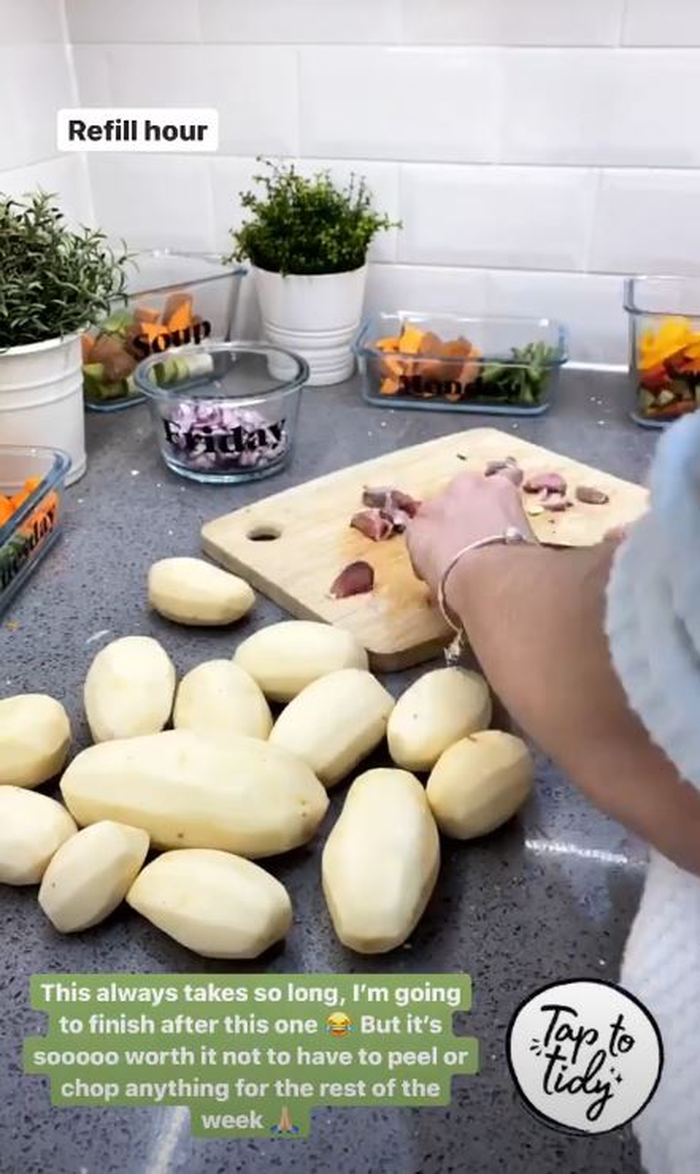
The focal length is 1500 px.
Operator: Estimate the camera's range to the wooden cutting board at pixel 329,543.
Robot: 102.9 centimetres, roughly.
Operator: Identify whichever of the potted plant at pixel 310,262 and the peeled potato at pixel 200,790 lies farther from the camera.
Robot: The potted plant is farther.
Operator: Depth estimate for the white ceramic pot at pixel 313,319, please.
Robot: About 127.7 centimetres from the camera.
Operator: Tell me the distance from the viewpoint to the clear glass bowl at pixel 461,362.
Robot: I'd estimate 122.8 centimetres.
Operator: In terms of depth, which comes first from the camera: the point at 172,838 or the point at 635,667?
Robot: The point at 635,667, by the look of it.
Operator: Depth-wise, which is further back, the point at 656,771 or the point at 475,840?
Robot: The point at 475,840 is deeper.
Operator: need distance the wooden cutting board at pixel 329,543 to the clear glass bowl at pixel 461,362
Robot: Around 27.2 centimetres, point to point.
